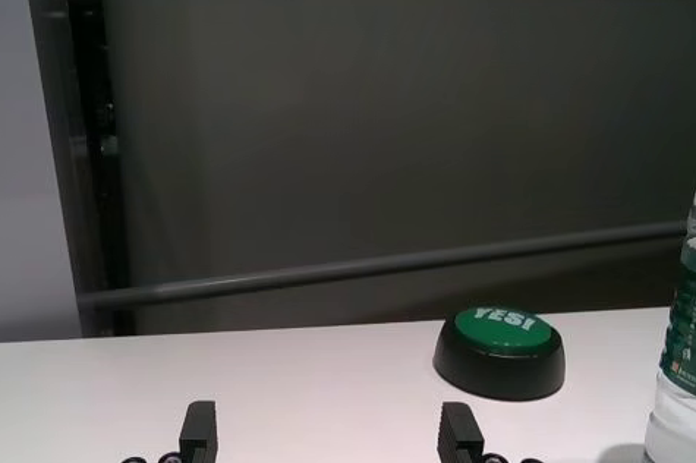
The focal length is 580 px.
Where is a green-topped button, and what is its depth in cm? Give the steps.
Pixel: (497, 352)
Edge pixels: (435, 353), (561, 353)
Span in pixels = 561 - 435 = 126 px
Real span ≈ 7.9 cm
Distance from the camera = focal length × real span / span in pixels = 580 × 7.9 / 126 = 36.4 cm
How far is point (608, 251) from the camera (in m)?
0.988
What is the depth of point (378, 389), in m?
0.381
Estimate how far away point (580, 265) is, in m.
0.986
